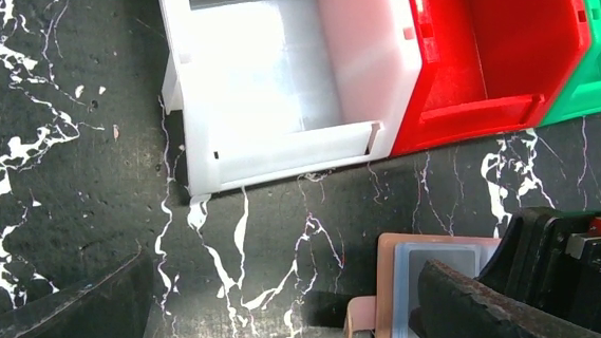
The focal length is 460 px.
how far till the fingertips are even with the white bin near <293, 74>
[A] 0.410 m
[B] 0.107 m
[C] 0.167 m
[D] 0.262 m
[C]
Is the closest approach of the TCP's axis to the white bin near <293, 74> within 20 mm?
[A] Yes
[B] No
[B]
